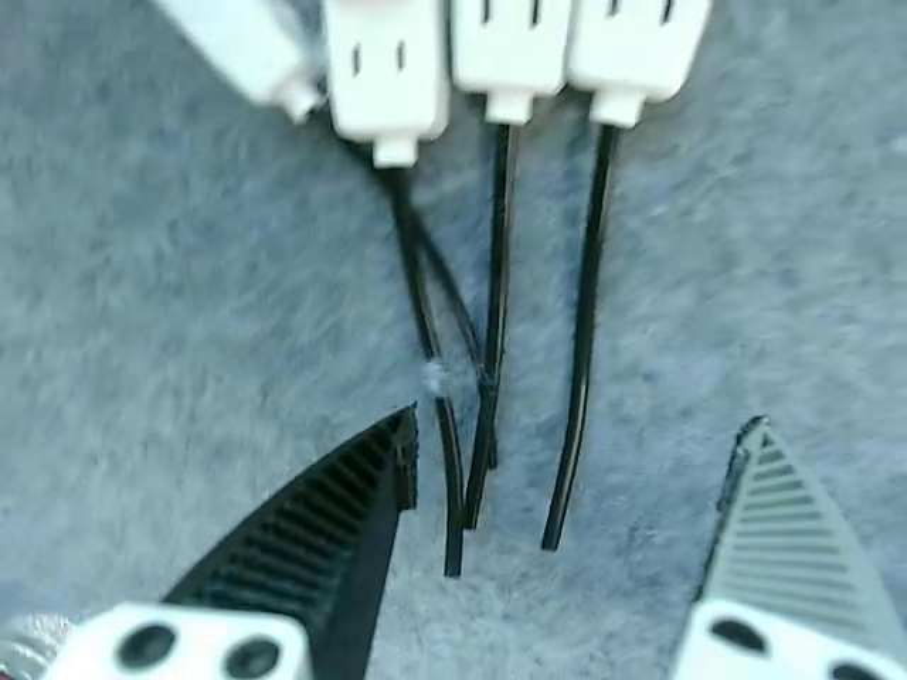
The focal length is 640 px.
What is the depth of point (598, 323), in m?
0.200
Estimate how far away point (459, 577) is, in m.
0.238
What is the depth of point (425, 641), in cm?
24.7
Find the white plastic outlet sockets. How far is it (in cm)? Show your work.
Position in the image: (496, 58)
Endpoints: (452, 62), (566, 62)
Apparent size = 566 - 452 = 114 px
True size ≈ 3.0 cm
Depth = focal length · true size / apparent size = 640 · 3.0 / 114 = 16.8 cm
